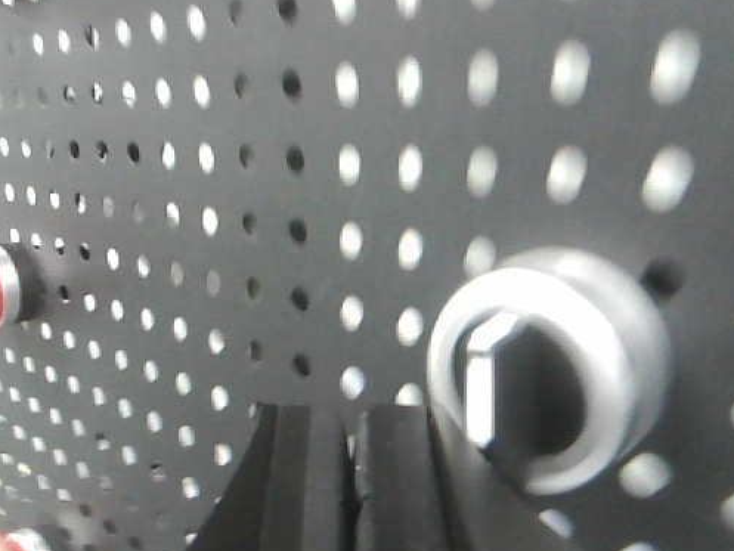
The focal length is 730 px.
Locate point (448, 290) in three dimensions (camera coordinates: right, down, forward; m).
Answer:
(0.017, 0.003, 0.151)

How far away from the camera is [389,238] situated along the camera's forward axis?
158 millimetres

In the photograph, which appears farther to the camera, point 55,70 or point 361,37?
point 55,70

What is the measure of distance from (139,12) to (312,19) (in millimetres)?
64

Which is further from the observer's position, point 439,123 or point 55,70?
point 55,70

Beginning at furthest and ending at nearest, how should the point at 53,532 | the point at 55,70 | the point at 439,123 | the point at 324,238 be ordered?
the point at 53,532 → the point at 55,70 → the point at 324,238 → the point at 439,123

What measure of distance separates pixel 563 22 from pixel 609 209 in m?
0.033

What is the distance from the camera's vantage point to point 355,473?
0.320ft

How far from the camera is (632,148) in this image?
0.402 ft

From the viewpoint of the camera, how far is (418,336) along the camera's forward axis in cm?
15.8

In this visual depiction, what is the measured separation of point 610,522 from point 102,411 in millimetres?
177

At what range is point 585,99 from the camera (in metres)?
0.125

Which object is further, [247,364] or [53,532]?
[53,532]

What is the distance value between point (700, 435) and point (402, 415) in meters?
0.054

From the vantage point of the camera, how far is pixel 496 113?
0.444 feet

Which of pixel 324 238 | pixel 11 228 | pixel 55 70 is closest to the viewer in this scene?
pixel 324 238

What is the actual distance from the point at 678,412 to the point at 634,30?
64 mm

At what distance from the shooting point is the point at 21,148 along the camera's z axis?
0.834 ft

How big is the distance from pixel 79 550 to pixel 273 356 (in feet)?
0.498

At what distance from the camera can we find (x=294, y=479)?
92 millimetres

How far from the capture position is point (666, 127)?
0.119 metres

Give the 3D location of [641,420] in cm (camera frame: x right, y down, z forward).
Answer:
(4.5, 2.4, 12.3)

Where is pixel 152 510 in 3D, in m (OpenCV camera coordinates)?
(-0.071, 0.078, 0.243)
